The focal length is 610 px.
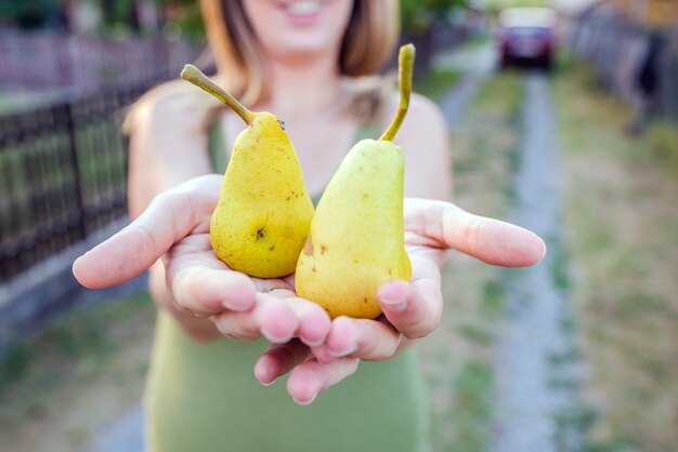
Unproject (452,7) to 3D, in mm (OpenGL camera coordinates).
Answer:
(3428, 6643, -18438)

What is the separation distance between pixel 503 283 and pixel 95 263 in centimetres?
498

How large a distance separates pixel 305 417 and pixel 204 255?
875mm

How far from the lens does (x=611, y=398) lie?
406cm

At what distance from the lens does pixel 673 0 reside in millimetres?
18906

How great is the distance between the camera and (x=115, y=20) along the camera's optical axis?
26.2 m

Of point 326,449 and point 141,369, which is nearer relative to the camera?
point 326,449

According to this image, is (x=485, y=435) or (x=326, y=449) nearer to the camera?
(x=326, y=449)

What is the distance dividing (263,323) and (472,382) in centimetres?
348

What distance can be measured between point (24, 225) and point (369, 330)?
6.37 m

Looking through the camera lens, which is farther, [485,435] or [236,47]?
[485,435]

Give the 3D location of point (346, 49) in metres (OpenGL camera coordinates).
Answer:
(0.03, 0.74, -2.54)

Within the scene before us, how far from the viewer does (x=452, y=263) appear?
597 centimetres

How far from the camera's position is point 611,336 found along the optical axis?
15.6 ft

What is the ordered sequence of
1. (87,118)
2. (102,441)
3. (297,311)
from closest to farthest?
(297,311)
(102,441)
(87,118)

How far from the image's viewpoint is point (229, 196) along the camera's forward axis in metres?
1.37

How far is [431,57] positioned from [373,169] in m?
22.6

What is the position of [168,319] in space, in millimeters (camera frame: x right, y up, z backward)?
(-616, -338, -2199)

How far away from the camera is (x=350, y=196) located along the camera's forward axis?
129 centimetres

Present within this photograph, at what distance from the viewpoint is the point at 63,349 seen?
4.55 meters

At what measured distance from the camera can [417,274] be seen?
53.6 inches

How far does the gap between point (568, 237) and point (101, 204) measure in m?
4.87

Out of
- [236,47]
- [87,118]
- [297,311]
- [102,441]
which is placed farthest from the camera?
[87,118]
